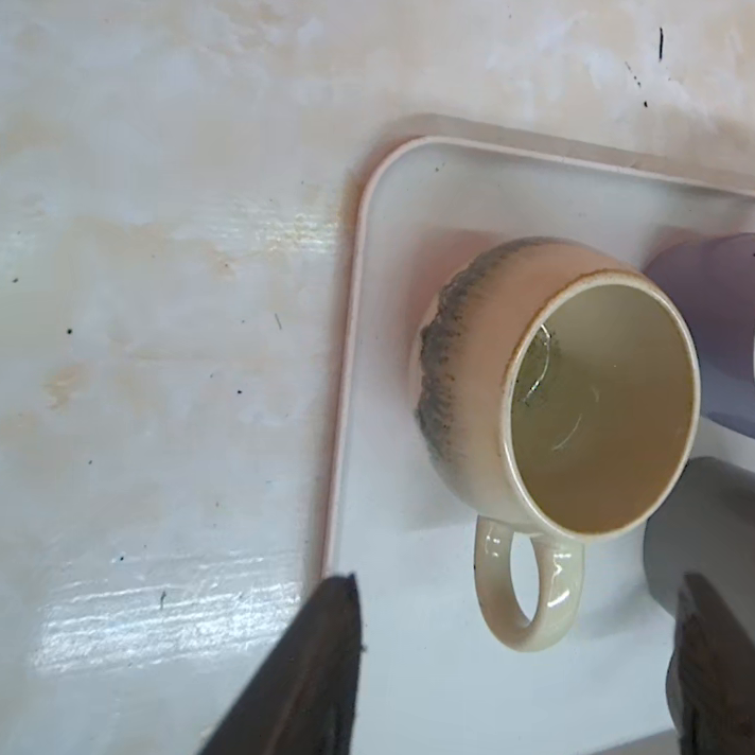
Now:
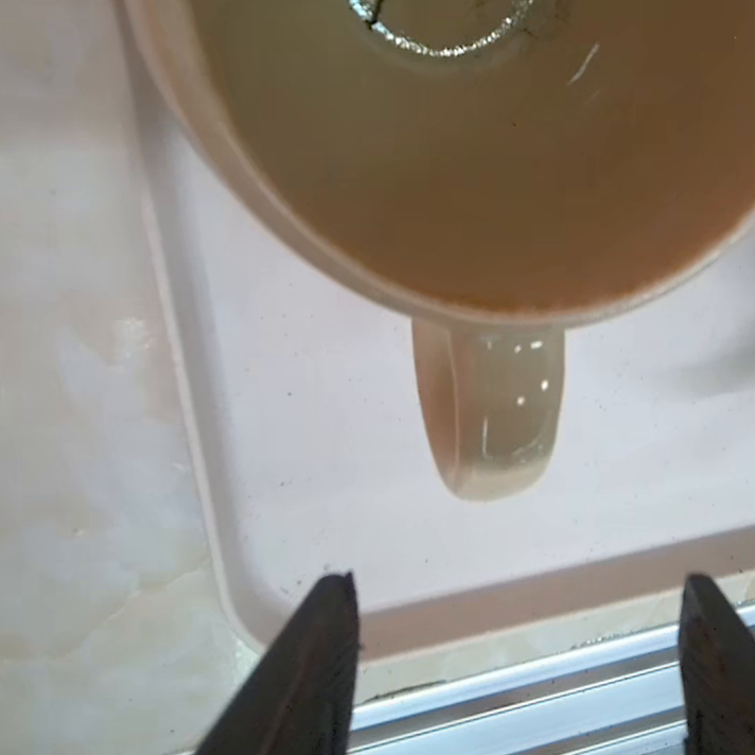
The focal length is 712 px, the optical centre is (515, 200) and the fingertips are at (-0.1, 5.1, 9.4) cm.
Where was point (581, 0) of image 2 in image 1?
[574, 404]
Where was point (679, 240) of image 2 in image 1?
[637, 505]
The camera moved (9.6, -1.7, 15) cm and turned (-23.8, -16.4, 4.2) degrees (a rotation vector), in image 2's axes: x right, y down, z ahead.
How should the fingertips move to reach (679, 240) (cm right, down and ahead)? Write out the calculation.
In image 1: (637, 505)
Lens distortion: small
With the camera's turn undone = (637, 505) rotated by (23.8, 16.4, -4.2) degrees = (858, 186)
Parallax in x = 858 - 679 = 179 px
Pixels from centre = 858 - 515 = 343 px
Depth = (focal length * move right - pixels from centre * move ahead) / parallax = (712 * 9.6 - 343 * 15) / 179 = (6835.2 - 5145) / 179 = 1690.2 / 179 = 9.4 cm
Right of the camera = (x - centre x) * depth / focal length = (679 - 515) * 9.4 / 712 = 2.2 cm
Down from the camera = (y - centre y) * depth / focal length = (240 - 200) * 9.4 / 712 = 0.5 cm
Offset = (right, down, depth) - fingertips = (2.2, 0.5, 9.4) - (-0.1, 5.1, 9.4) = (2.3, -4.6, 0.0) cm
If I closed now, would that point be between the fingertips? no
